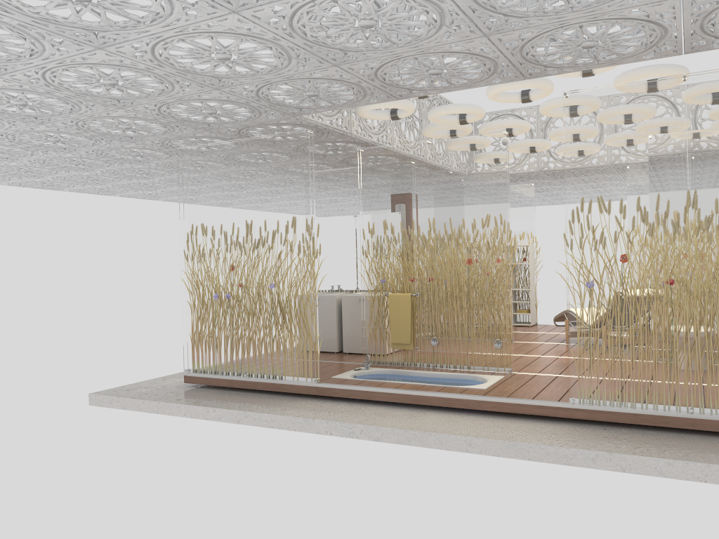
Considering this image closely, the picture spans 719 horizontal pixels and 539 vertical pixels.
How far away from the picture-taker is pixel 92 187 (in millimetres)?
11845

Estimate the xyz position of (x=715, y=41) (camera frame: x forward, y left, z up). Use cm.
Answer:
(461, -263, 169)

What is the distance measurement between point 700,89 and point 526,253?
693 centimetres

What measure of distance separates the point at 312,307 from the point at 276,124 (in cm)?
213

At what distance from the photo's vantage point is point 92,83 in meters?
5.25

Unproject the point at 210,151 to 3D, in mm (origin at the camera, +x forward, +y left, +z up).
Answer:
(6964, 1661, 1323)

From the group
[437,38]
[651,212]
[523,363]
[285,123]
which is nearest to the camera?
[437,38]

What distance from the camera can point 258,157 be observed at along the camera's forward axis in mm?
6662

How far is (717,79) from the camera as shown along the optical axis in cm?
465

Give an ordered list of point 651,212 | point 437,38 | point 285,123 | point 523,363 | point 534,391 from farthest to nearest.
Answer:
point 523,363, point 285,123, point 534,391, point 651,212, point 437,38

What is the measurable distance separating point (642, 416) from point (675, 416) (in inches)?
9.3

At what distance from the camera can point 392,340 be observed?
7.25 metres

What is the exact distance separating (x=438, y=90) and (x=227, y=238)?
9.17ft

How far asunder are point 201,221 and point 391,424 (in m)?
3.27

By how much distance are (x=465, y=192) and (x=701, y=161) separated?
8.48 feet

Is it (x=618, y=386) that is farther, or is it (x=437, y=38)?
(x=618, y=386)

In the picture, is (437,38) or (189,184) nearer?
(437,38)

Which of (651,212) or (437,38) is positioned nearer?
(437,38)

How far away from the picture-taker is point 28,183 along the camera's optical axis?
36.7 feet

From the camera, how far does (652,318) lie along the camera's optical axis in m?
4.89

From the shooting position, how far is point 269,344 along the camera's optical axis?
6.64 metres

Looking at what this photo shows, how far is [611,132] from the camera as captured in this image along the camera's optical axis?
5.01 m

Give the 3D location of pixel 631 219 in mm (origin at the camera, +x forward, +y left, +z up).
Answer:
(4948, -2162, 399)
